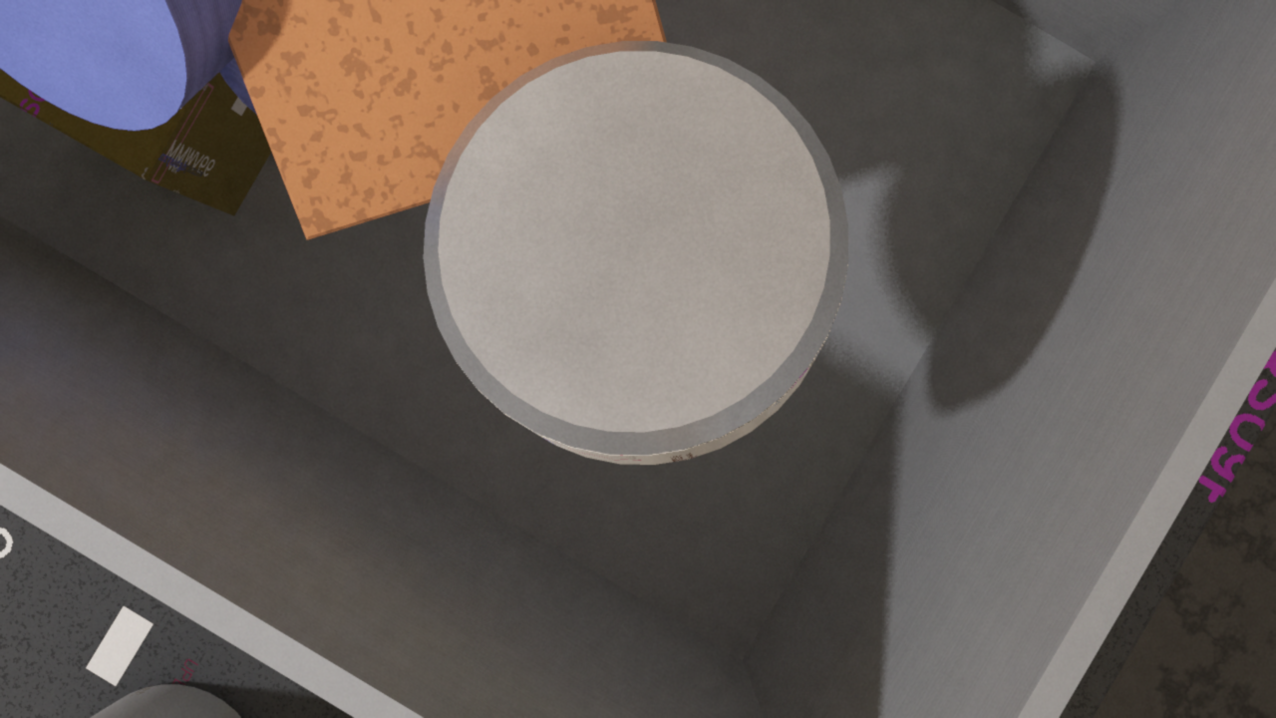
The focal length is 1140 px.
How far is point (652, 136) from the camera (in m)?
0.226
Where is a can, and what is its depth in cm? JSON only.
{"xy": [637, 250], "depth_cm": 22.3}
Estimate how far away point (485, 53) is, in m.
0.258
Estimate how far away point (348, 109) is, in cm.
25.9
